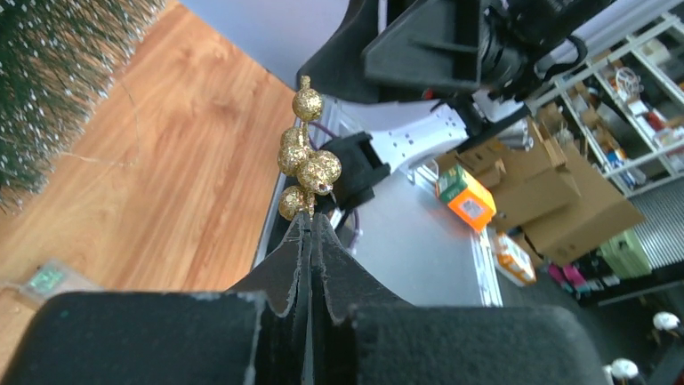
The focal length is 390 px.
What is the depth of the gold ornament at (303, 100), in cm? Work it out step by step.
Physical size ≈ 1.2 cm
Opposite edges: (292, 108), (317, 92)
Size in the image = sqrt((317 - 292)^2 + (108 - 92)^2) = 30 px
Distance = focal length * physical size / size in the image = 390 * 1.2 / 30 = 15.6 cm
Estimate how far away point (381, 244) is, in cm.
65.1
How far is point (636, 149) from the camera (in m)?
3.75
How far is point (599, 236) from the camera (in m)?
3.03
